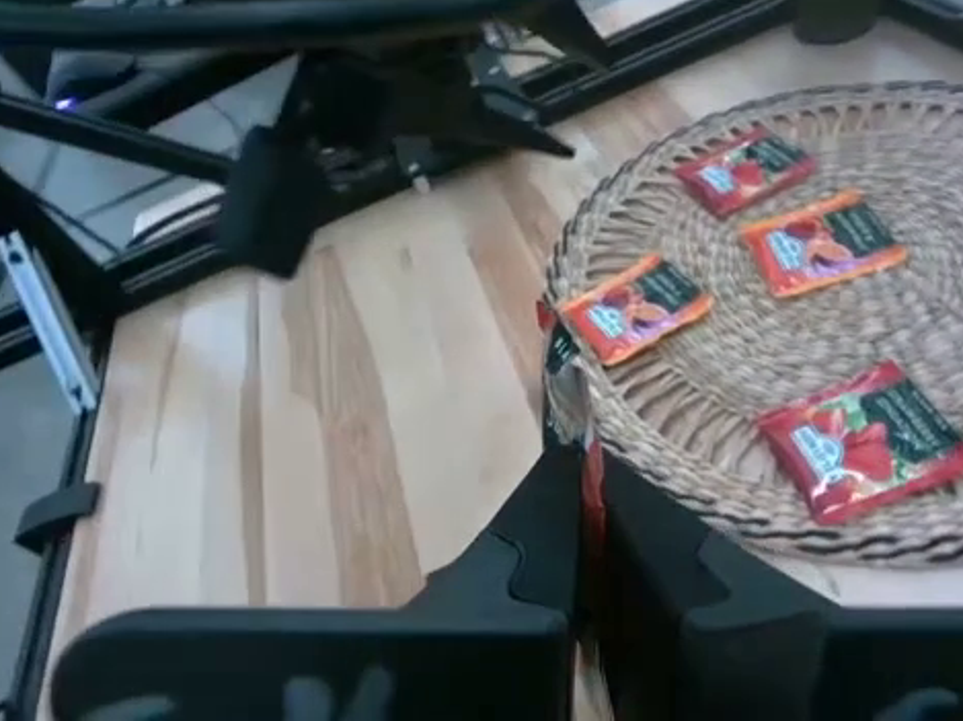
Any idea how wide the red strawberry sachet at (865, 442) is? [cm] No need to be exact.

7cm

